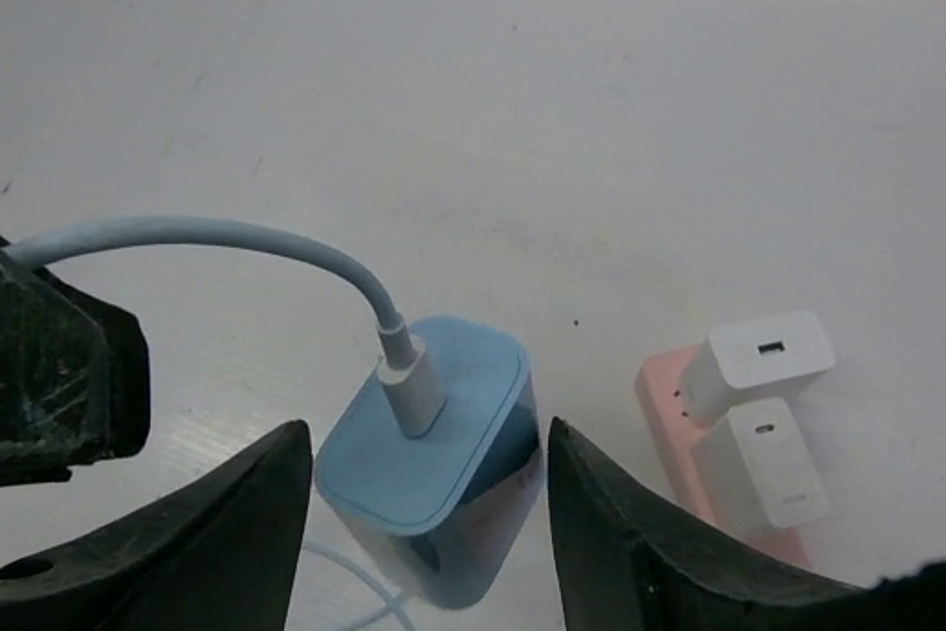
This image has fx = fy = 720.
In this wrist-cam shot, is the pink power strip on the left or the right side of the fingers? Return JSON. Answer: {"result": "right"}
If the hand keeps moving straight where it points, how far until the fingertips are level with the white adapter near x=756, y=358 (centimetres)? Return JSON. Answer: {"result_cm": 12.8}
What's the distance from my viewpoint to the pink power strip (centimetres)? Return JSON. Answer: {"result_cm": 38.4}
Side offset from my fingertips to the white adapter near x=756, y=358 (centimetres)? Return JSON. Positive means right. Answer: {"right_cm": 14.3}
